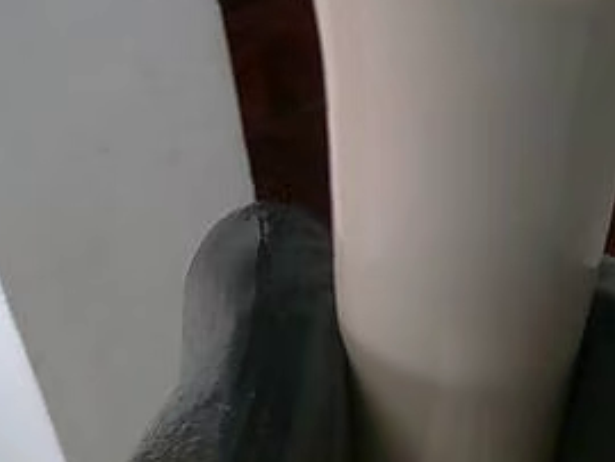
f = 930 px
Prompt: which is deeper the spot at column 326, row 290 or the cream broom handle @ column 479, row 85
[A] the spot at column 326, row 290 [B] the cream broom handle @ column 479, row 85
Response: [A] the spot at column 326, row 290

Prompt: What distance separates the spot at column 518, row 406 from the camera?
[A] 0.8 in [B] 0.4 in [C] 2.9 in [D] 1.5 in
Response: [C] 2.9 in

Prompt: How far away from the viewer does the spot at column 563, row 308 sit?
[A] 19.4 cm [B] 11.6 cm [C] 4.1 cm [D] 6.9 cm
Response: [D] 6.9 cm

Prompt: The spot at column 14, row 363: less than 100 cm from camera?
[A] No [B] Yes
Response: [B] Yes

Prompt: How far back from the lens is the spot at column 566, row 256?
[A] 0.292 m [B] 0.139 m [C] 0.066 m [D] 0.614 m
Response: [C] 0.066 m

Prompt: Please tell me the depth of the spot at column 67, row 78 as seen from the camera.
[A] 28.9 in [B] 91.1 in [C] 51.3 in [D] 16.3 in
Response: [D] 16.3 in

